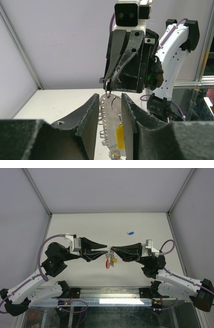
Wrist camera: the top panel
The yellow key at pixel (120, 136) lies at roughly 18.1 cm from the camera.
Pixel (75, 66) has a depth from the camera of 87.5 cm.
When the perforated metal strip at pixel (111, 121) and pixel (77, 99) are compared by distance to the camera, the closer is the perforated metal strip at pixel (111, 121).
Subtracting the depth of pixel (174, 103) from that of pixel (38, 43) gives 16.0 cm.
Relative to the camera, pixel (40, 57) sits at a depth of 88.5 cm.
